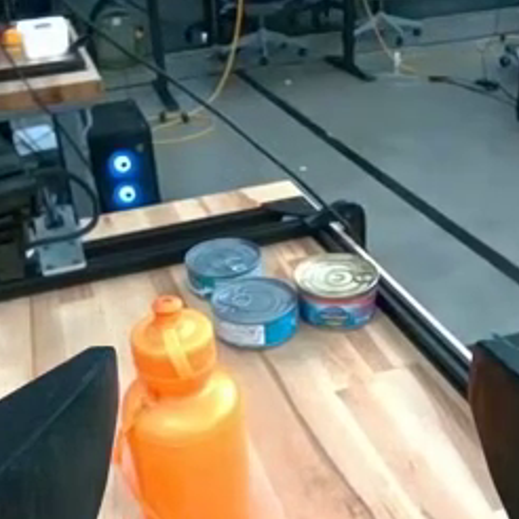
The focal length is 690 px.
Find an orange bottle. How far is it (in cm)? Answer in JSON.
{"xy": [186, 439], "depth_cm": 38.3}
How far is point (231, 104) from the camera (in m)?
4.479
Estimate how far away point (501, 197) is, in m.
3.000
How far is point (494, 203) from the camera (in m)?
2.941
